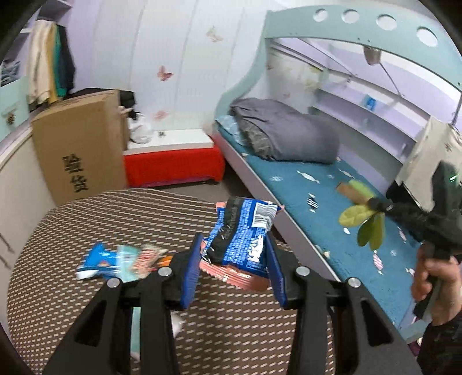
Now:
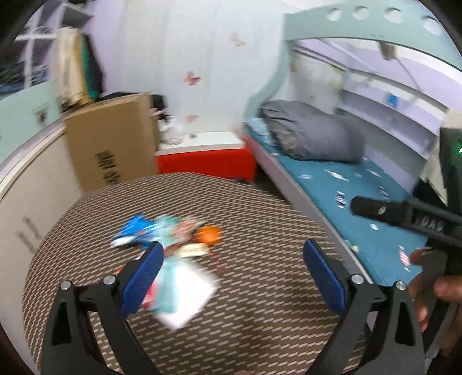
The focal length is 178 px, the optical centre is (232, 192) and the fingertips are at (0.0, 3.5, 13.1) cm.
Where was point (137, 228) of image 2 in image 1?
[99, 258]
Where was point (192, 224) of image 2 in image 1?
[154, 254]
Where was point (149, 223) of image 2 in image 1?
[111, 253]
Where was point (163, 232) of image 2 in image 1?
[125, 265]
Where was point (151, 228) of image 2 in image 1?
[113, 259]
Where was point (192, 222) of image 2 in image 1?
[154, 252]
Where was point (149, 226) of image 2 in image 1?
[111, 257]
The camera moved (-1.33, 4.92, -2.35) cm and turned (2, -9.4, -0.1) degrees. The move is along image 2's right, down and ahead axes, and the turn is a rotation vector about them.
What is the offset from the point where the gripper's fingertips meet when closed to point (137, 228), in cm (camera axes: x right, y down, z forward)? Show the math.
In image 1: (99, 258)
Lens distortion: too large to triangulate
Depth ~ 24.5 cm
Right of the camera ~ -14.7 cm
Down from the camera ~ 5.5 cm
Offset = (right, down, depth) - fingertips = (-14.7, 5.5, 24.5) - (0.0, 3.5, 13.1) = (-14.7, 2.0, 11.4) cm
Between the fingers? no
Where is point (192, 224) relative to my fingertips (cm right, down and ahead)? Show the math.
In image 1: (154, 254)
Lens distortion: too large to triangulate
Depth ~ 26.8 cm
Right of the camera = (x - centre x) * depth / focal length = (192 - 232) * 26.8 / 178 = -6.0 cm
Down from the camera = (y - centre y) * depth / focal length = (224 - 192) * 26.8 / 178 = 4.8 cm
Offset = (right, down, depth) - fingertips = (-6.0, 4.8, 26.8) - (0.0, 3.5, 13.1) = (-6.0, 1.3, 13.7) cm
Between the fingers? no
